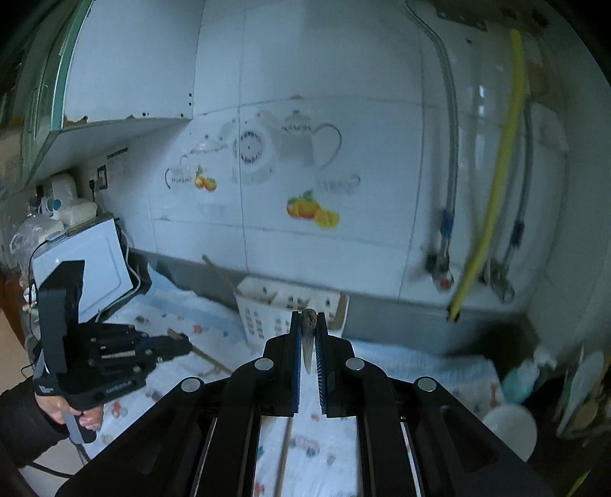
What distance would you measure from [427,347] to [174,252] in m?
0.676

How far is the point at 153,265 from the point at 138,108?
0.486 meters

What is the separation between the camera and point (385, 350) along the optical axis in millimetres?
447

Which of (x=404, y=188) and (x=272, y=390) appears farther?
(x=404, y=188)

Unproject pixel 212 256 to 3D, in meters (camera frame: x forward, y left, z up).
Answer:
(0.541, 0.222, 0.009)

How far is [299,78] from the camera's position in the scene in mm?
317

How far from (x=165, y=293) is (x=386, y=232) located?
0.592 m

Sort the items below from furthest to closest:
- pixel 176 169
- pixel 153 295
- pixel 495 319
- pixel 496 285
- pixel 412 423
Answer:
pixel 153 295 → pixel 176 169 → pixel 495 319 → pixel 496 285 → pixel 412 423

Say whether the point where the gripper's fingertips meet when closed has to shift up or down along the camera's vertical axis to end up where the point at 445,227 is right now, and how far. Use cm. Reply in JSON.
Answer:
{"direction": "up", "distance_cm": 8.8}

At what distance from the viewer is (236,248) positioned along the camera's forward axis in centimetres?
50.7

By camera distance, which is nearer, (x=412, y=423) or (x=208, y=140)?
(x=412, y=423)

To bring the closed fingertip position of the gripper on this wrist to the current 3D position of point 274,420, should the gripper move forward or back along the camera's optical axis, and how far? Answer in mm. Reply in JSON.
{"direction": "forward", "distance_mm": 185}

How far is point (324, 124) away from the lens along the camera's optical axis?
1.133 feet

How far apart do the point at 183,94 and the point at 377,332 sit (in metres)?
0.644

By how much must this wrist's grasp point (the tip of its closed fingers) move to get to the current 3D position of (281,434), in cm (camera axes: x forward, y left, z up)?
(16.3, 3.7, -23.4)

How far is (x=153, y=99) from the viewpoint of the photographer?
28.9 cm

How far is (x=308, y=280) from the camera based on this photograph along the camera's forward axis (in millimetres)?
482

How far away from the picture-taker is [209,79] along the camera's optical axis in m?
0.354

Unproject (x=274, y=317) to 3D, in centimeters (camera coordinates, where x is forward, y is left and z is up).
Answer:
(38.3, 5.0, -9.6)

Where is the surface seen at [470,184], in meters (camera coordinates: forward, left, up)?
(0.305, -0.275, 0.126)

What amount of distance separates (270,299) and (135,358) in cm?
29.9

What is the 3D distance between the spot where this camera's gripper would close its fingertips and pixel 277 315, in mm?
258

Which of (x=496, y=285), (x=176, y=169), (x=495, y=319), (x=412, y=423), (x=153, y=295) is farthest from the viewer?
(x=153, y=295)

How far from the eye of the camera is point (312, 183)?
1.303 feet

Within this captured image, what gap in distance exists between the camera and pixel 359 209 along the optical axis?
1.283 ft

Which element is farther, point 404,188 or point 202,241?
point 202,241

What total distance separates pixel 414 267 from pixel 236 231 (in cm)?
36.7
